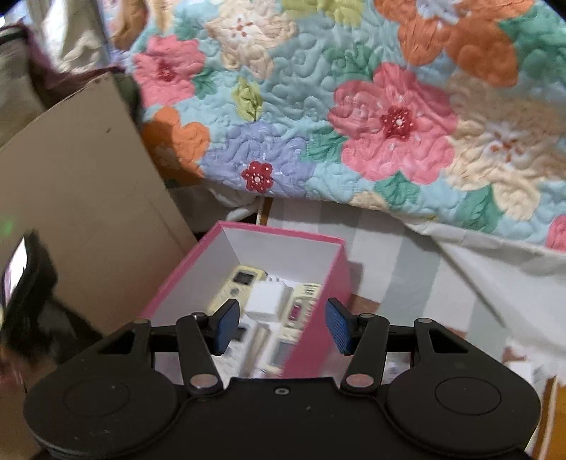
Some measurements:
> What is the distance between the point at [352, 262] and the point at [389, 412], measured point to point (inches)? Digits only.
13.6
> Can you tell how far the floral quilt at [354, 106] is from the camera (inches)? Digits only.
10.5
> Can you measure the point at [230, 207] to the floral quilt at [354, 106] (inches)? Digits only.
11.3
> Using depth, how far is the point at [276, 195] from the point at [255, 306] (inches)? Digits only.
6.1
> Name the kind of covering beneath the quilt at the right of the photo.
It is a white and grey striped cloth, like a sheet.
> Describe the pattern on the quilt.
It has large, colorful flowers with green leaves.
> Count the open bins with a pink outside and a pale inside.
There is one such bin.
